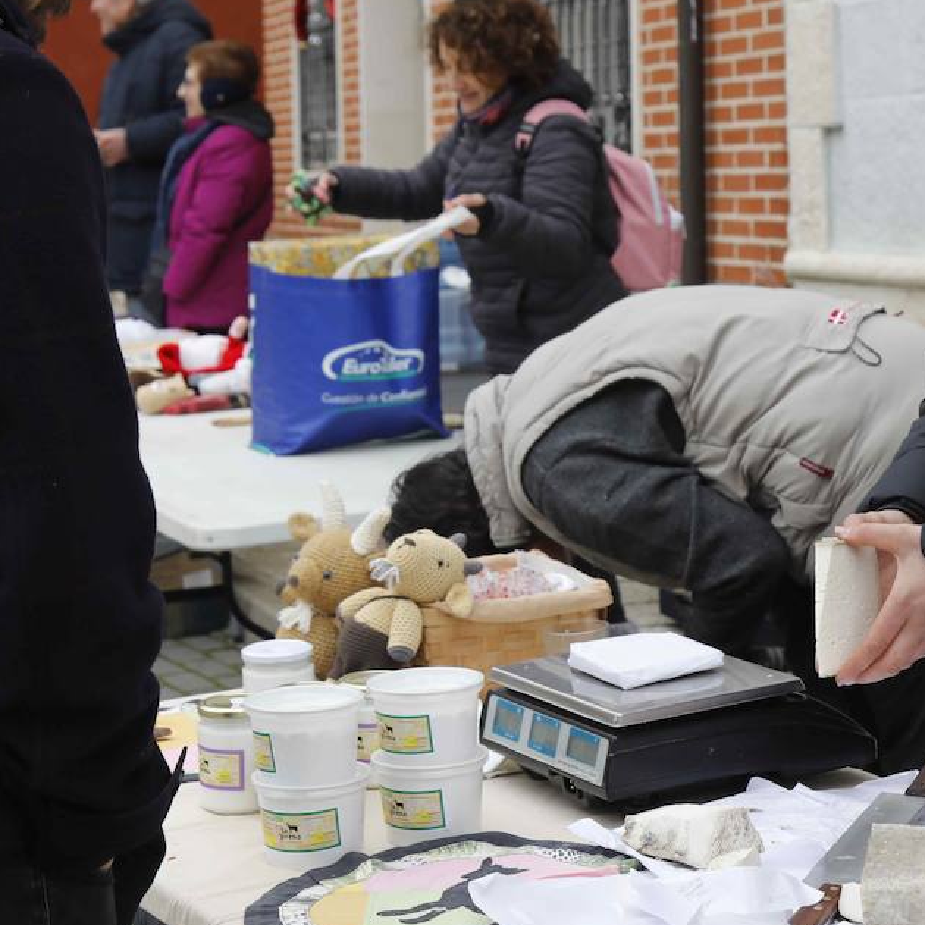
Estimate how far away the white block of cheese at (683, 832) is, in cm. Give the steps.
Opposite edges: (622, 835), (760, 836)
Real size: about 13.7 cm
Size in the image = sqrt((760 - 622)^2 + (836 - 835)^2) = 138 px
Focal length: about 2000 px
Depth = focal length * real size / size in the image = 2000 * 13.7 / 138 = 198.6 cm
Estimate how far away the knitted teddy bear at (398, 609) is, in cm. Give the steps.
Opposite edges: (329, 674), (462, 548)
Real size: about 25.0 cm
Size in the image = sqrt((462 - 329)^2 + (674 - 548)^2) = 183 px
Depth = focal length * real size / size in the image = 2000 * 25.0 / 183 = 273.2 cm
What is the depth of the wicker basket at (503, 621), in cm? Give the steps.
Opposite edges: (417, 657), (609, 590)
Real size: about 27.8 cm
Size in the image = sqrt((609 - 417)^2 + (657 - 590)^2) = 203 px
Depth = focal length * real size / size in the image = 2000 * 27.8 / 203 = 273.9 cm
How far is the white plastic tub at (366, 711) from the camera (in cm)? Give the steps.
Opposite edges: (344, 675), (371, 763)
Real size: about 10.7 cm
Size in the image = sqrt((371 - 344)^2 + (763 - 675)^2) = 92 px
Depth = focal length * real size / size in the image = 2000 * 10.7 / 92 = 232.6 cm
